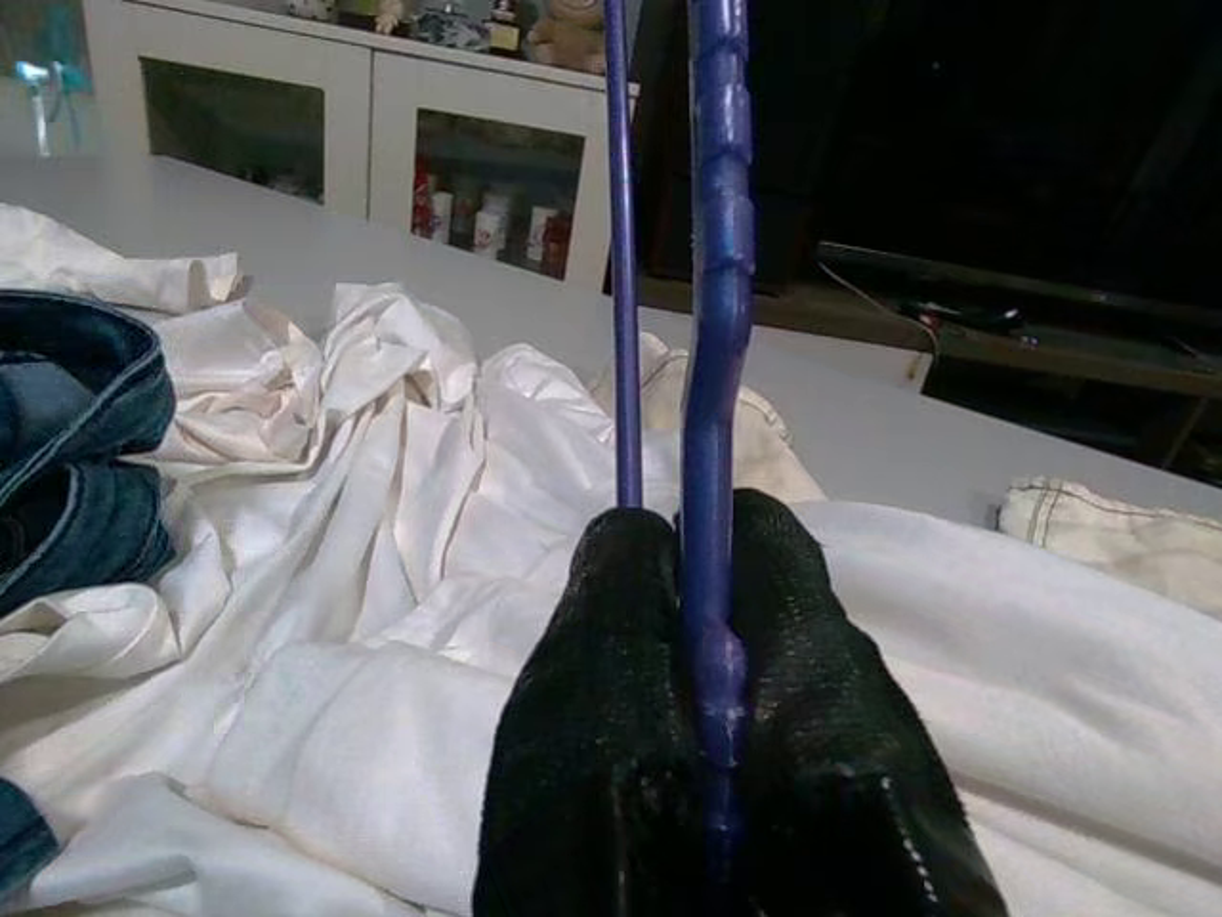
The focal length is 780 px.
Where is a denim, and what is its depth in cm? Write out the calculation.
Pixel: (86, 396)
Opposite edges: (86, 300), (86, 585)
Size in the image = 585 − 300 = 285 px
Physical size ≈ 9.4 cm
Depth = focal length × physical size / size in the image = 780 × 9.4 / 285 = 25.7 cm
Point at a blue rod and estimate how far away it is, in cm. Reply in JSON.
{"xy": [621, 329], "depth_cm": 14.5}
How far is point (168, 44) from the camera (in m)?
1.062
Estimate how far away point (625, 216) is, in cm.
15.7
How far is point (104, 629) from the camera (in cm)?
23.1
